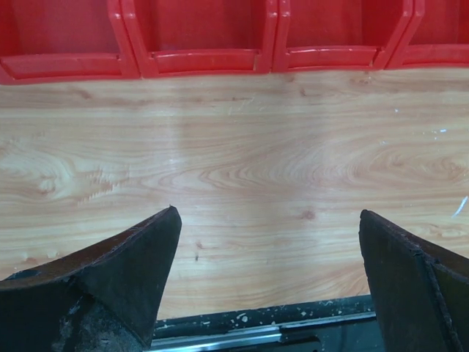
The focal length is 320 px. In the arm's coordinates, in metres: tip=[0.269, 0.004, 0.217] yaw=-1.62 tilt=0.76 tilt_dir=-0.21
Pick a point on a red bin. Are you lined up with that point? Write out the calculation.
Red bin: pixel (37, 40)
Spot straight below the gripper: (238, 167)
Error right in the image ≈ -0.191 m
Error up in the image ≈ 0.122 m
Image right, in the arm's axes = (cos(yaw), sin(yaw)) = (cos(-1.62), sin(-1.62)) = (-0.049, -0.999)
Image up, in the arm's axes = (-sin(yaw), cos(yaw)) = (0.999, -0.049)
Move = error right × image right + error up × image up = -0.191 × (-0.049, -0.999) + 0.122 × (0.999, -0.049) = (0.131, 0.185) m
Goal = tip + move = (0.269, 0.004) + (0.131, 0.185) = (0.400, 0.189) m
Distance to move = √(0.131² + 0.185²) = 0.227 m
Lined up (within 0.02 m)? 0.227 ≥ 0.02, so no
